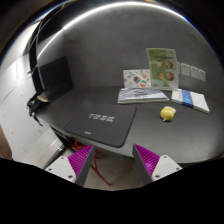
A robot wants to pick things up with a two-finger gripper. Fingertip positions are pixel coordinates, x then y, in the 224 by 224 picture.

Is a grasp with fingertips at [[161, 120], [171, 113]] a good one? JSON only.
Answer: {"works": false, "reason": "finger_hits_object"}

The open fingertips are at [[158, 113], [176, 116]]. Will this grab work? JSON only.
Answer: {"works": true}

